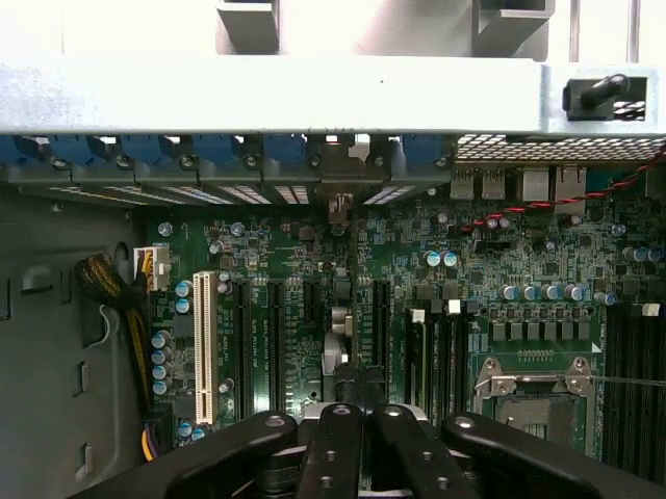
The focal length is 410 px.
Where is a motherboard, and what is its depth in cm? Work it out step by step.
Position in the image: (482, 319)
Edge pixels: (151, 312), (606, 326)
Span in the image = sqrt((606 - 151)**2 + (326 - 312)**2) = 455 px
True span ~ 27.5 cm
Depth = focal length * true span / span in the image = 410 * 27.5 / 455 = 24.8 cm
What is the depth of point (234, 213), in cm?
24.0
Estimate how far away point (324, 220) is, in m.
0.241
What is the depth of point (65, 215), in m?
0.171
